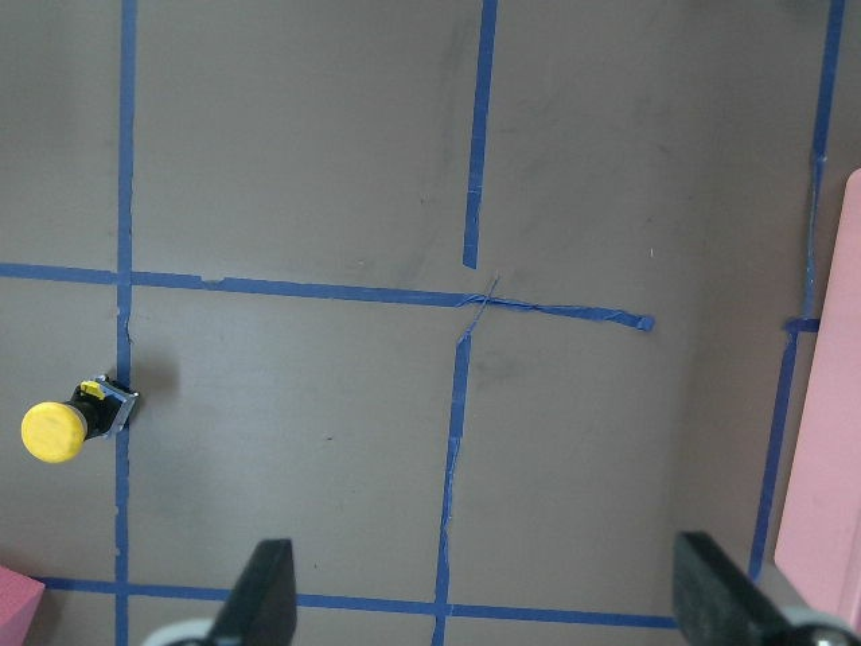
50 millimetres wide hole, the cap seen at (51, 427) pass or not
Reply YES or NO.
YES
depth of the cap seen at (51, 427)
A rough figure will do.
approximately 378 millimetres
